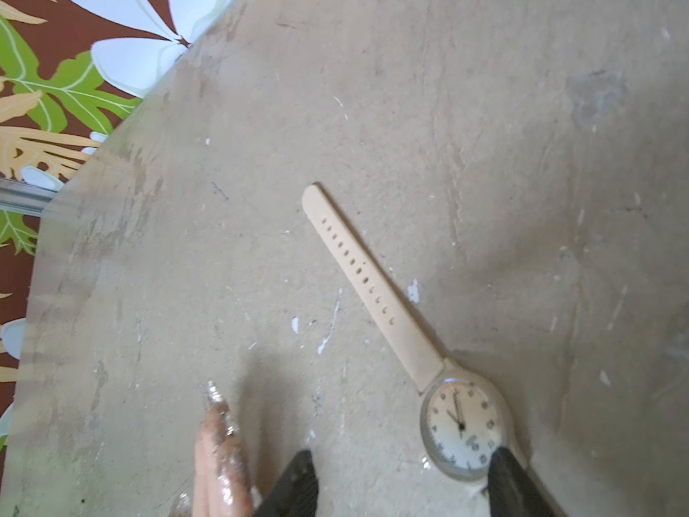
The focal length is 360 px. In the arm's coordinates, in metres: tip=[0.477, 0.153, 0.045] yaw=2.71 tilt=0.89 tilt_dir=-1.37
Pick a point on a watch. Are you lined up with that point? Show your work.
Watch: at (464, 410)
Where the gripper would land if lowered vertically: (463, 442)
Gap right in the picture ≈ 0.000 m
Gap up in the picture ≈ 0.010 m
Picture right, in the arm's axes = (cos(yaw), sin(yaw)) = (cos(2.71), sin(2.71)) = (-0.908, 0.418)
Picture up, in the arm's axes = (-sin(yaw), cos(yaw)) = (-0.418, -0.908)
Move = gap right * picture right + gap up * picture up = 0.000 * (-0.908, 0.418) + 0.010 * (-0.418, -0.908) = (-0.004, -0.009) m
New position = tip + move = (0.477, 0.153) + (-0.004, -0.009) = (0.473, 0.144) m
Length of the move = sqrt((-0.004)^2 + (-0.009)^2) = 0.010 m
Lined up (within 0.02 m)? 0.010 < 0.02, so yes
